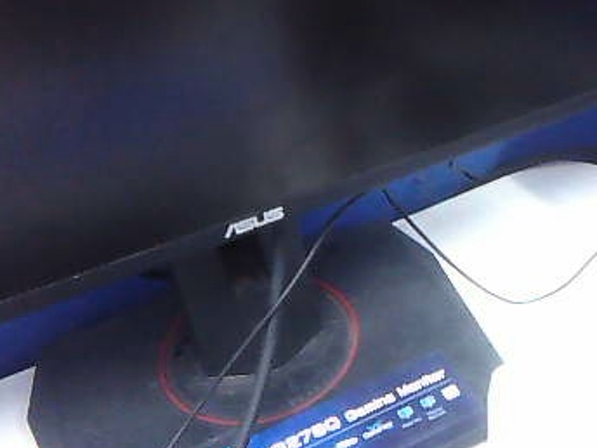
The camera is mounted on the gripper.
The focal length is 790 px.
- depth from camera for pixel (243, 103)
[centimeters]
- Roughly 36.1 cm.
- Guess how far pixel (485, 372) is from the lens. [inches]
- Looks like 17.9 in.
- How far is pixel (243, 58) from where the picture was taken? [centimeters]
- Around 34.9 cm.
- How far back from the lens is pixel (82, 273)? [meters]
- Roughly 0.380 m.
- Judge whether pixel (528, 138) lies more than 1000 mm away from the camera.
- nope
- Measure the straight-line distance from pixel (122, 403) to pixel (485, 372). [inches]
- approx 8.3 in
